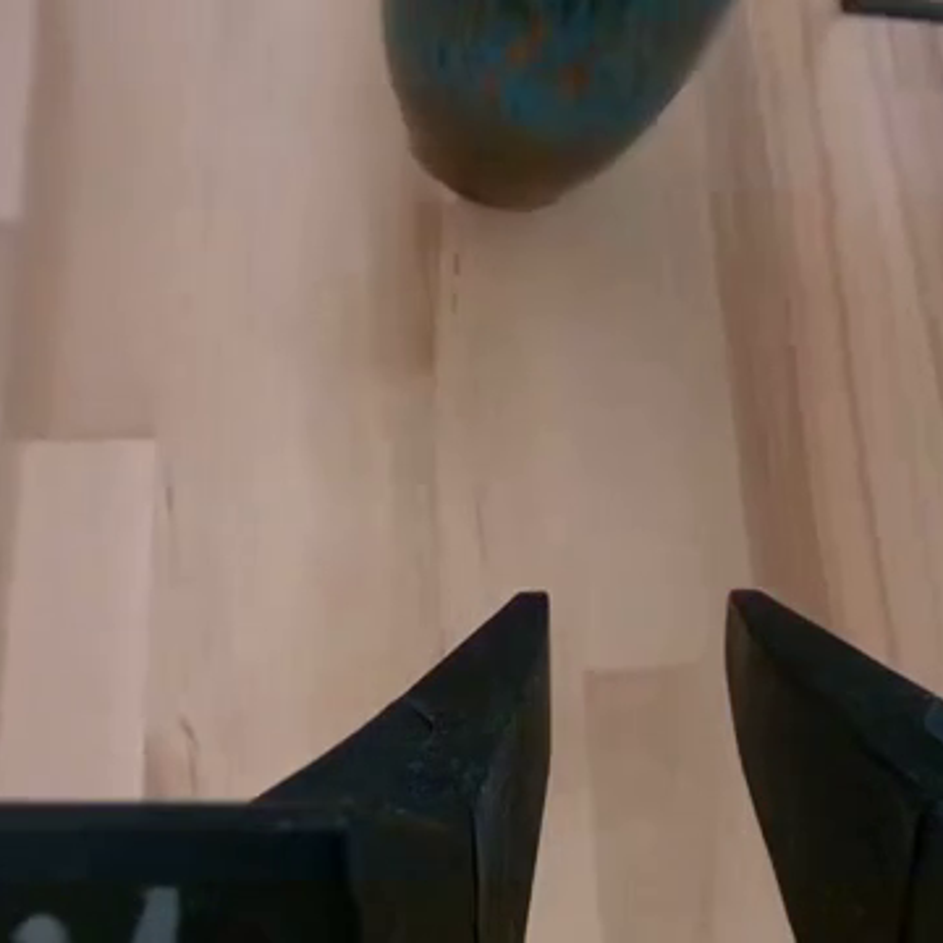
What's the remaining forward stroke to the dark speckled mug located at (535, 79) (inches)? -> It's 6.2in.
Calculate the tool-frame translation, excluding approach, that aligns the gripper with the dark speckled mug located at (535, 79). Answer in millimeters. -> To line the gripper up with the dark speckled mug located at (535, 79) in its own frame, it should move 20mm to the left and 76mm up.
